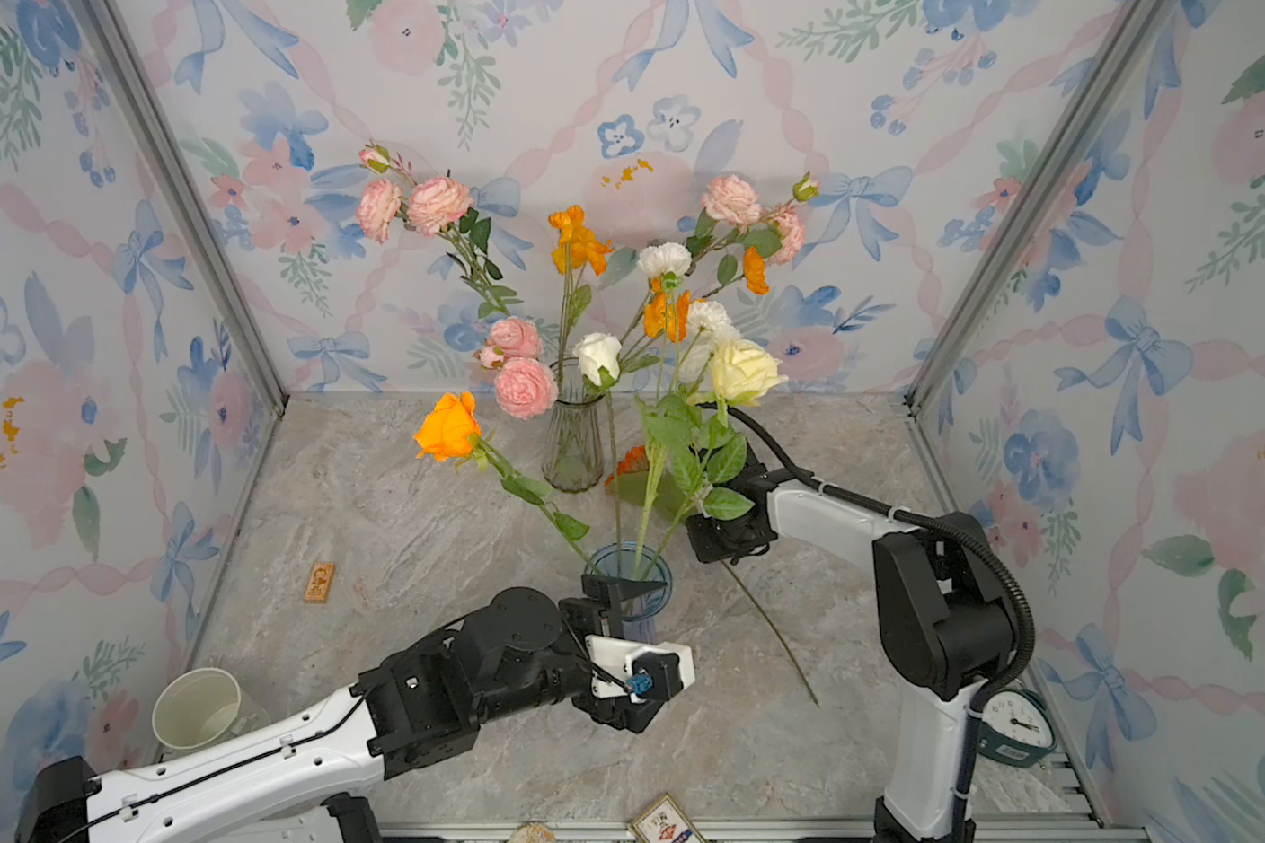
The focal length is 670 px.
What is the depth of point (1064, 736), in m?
0.91
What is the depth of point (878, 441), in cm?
117.7
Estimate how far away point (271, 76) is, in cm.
84.7
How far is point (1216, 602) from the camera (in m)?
0.70
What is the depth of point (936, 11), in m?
0.80
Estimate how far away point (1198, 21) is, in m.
0.73
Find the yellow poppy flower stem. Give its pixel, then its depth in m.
(576, 249), 0.863 m
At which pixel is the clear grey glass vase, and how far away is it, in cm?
(572, 449), 102.7 cm
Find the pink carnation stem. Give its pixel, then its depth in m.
(526, 386), 0.776 m
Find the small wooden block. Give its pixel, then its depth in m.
(321, 575), 0.987 m
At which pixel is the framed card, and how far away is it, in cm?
(667, 832), 77.0 cm
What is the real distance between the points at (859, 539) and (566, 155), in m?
0.65
